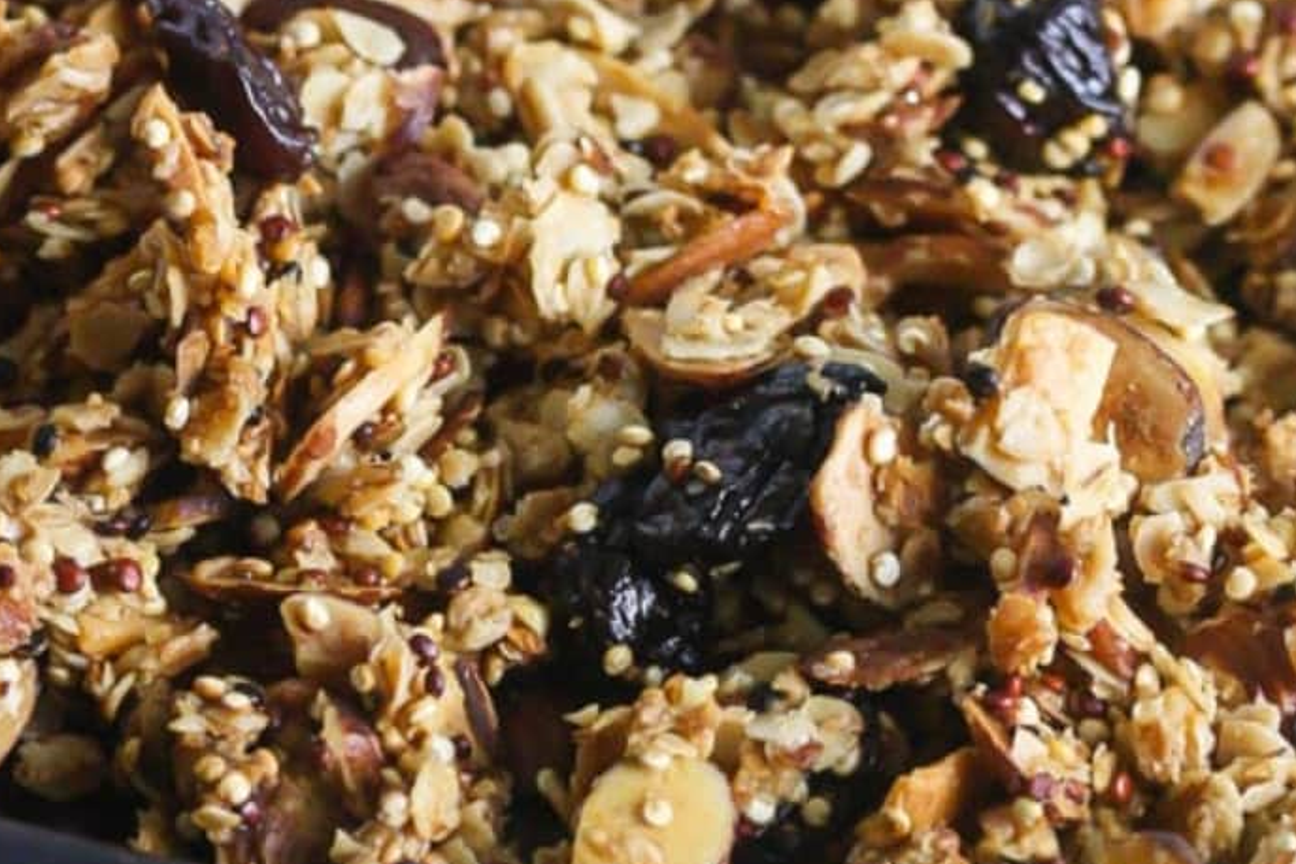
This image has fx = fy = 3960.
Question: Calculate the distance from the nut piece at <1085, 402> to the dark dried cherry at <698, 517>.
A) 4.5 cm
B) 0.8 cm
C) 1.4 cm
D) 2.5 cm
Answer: D

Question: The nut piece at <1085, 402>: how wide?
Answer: 1.0 cm.

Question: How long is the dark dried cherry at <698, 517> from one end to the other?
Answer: 2.3 cm.

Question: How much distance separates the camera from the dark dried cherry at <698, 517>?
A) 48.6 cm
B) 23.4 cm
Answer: B

